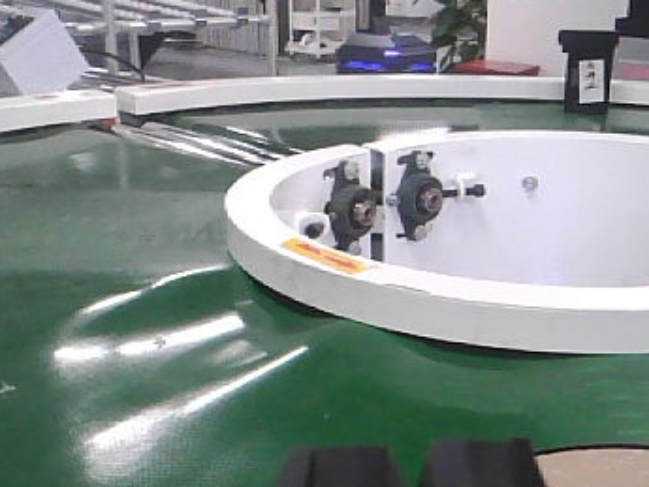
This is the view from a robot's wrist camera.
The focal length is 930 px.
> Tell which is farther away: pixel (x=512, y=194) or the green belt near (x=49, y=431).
Pixel (x=512, y=194)
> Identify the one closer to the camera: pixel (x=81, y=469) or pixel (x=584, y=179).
Pixel (x=81, y=469)
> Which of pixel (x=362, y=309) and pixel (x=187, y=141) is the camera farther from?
Pixel (x=187, y=141)
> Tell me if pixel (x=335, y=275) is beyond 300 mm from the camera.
Yes
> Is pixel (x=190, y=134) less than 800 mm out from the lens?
No
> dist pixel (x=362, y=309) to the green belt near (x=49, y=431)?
About 211 mm
